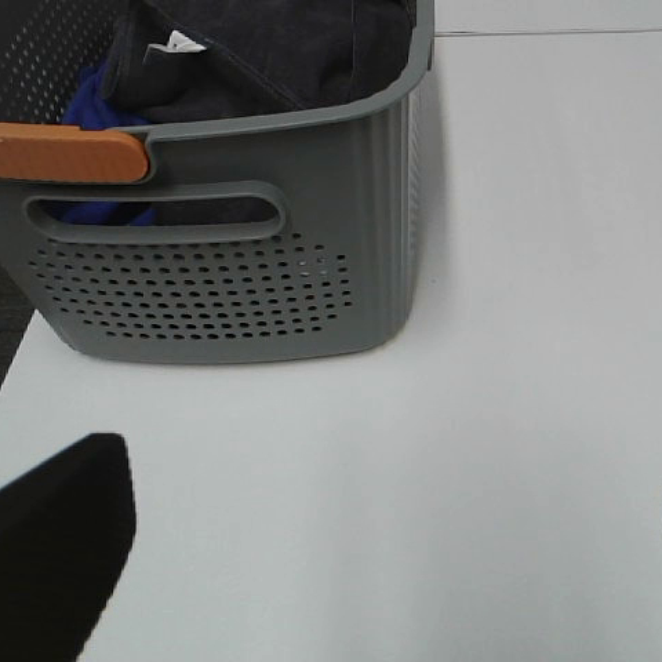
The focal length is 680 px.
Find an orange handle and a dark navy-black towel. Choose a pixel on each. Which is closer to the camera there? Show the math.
Orange handle: pixel (55, 149), depth: about 28.7 cm
Dark navy-black towel: pixel (268, 62), depth: about 44.0 cm
Depths: 28.7 < 44.0
Closer to the camera: orange handle
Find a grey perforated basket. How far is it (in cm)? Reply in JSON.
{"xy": [226, 262], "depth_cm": 35.5}
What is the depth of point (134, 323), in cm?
40.0
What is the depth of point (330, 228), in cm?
34.3
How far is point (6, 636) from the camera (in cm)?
8.4
